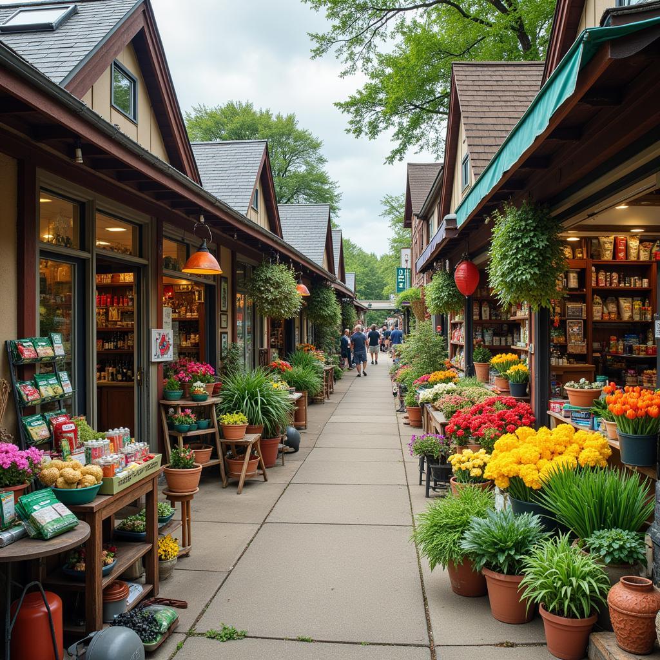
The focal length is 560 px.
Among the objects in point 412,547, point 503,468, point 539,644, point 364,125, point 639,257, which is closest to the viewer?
point 539,644

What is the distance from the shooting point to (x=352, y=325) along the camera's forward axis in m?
26.3

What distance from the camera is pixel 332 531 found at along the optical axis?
208 inches

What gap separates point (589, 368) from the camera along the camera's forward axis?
7.38 metres

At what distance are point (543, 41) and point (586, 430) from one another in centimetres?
1570

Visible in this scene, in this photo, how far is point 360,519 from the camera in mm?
5613

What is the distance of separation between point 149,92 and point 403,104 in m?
13.3

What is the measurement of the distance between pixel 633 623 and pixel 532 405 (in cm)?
362

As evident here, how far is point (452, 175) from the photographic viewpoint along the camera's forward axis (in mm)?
13695

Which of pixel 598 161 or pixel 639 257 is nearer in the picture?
pixel 598 161

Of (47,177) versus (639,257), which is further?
(639,257)

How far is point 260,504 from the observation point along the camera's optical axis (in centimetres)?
618

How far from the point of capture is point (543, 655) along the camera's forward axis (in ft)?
10.4

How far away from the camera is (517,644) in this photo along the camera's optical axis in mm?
3305

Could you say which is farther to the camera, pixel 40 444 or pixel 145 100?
pixel 145 100

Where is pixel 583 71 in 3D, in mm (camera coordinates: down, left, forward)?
(-1368, -1344, 2969)

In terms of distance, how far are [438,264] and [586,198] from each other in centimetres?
814

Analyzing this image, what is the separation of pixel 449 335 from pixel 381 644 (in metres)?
10.0

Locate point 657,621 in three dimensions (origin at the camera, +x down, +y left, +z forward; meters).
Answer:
(1.40, -1.57, 2.68)

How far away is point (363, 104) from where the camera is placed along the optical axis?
20.1 metres

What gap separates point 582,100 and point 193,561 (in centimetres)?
447

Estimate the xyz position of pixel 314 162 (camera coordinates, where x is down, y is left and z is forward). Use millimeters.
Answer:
(-11861, 1070, 39562)

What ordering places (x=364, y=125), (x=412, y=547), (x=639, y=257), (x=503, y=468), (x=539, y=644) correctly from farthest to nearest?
(x=364, y=125) → (x=639, y=257) → (x=412, y=547) → (x=503, y=468) → (x=539, y=644)
